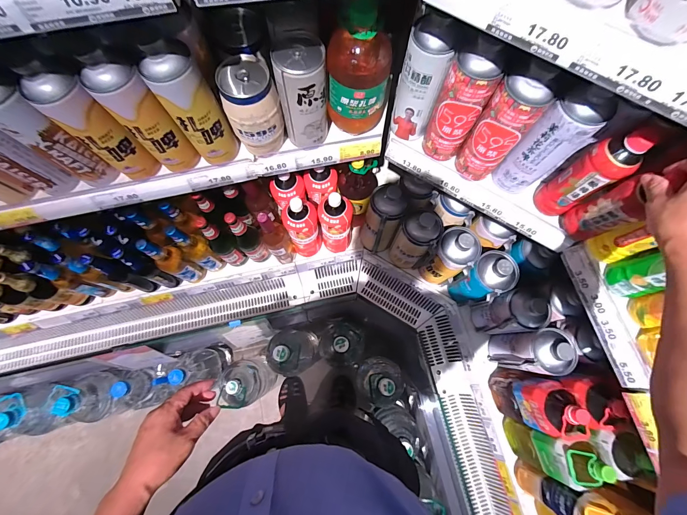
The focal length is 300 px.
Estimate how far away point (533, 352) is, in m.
0.750
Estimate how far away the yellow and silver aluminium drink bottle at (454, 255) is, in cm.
86.8
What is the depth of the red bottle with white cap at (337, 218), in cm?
87.4
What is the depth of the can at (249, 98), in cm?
56.1
